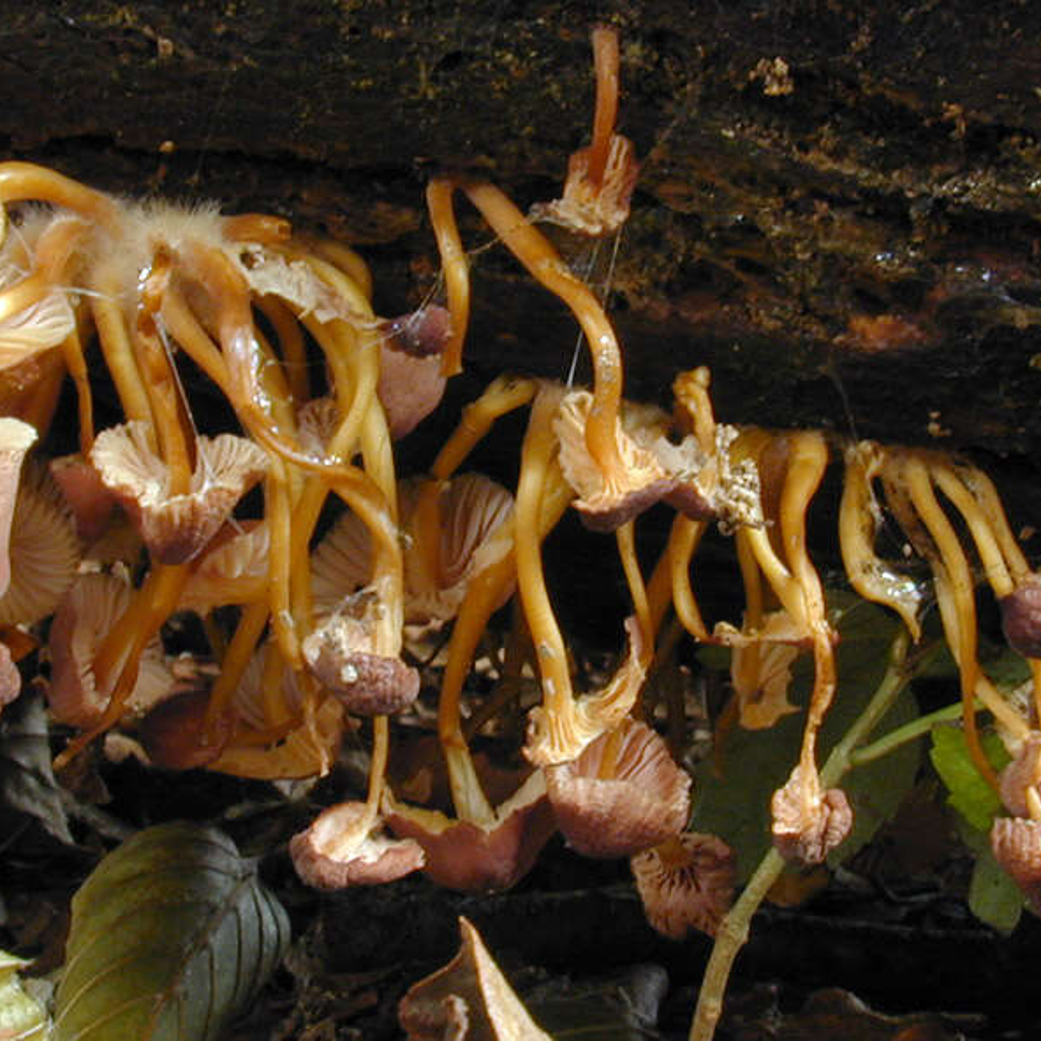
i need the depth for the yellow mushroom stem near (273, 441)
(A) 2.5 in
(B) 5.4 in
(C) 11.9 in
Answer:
C
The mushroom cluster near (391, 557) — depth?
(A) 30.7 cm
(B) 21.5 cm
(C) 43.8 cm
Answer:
A
